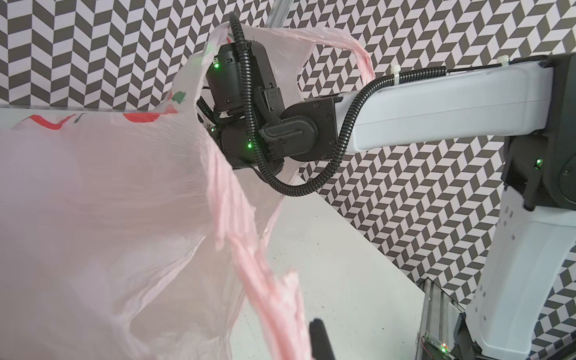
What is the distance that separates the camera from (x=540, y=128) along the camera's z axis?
205mm

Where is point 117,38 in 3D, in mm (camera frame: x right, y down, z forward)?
(-305, -237, 472)

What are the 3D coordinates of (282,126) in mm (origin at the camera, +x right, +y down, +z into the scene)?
(-4, -51, 272)

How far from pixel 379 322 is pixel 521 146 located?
0.36 metres

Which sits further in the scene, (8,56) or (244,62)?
(8,56)

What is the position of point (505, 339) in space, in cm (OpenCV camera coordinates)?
(24.1, 16.5, 28.2)

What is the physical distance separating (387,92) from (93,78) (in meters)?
0.52

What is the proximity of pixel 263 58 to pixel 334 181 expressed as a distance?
0.51 meters

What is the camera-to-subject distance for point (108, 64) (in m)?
0.49

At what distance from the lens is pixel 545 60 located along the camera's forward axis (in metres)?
0.20

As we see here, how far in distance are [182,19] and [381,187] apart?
23.37 inches

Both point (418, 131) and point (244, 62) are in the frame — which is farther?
point (244, 62)

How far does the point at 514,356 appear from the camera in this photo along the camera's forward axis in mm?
286

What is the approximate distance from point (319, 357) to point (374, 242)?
0.72 m

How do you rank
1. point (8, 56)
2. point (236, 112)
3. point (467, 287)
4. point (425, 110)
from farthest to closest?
point (467, 287) > point (8, 56) > point (236, 112) > point (425, 110)

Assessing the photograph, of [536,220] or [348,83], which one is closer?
[536,220]

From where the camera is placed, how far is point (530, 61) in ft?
0.69

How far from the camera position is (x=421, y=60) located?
0.58 metres

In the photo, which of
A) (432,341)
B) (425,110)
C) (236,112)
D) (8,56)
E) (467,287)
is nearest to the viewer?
(425,110)

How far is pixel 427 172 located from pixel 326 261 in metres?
0.34

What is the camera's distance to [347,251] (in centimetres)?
58.2

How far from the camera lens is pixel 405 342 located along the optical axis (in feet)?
1.53

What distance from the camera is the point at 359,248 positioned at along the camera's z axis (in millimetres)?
617
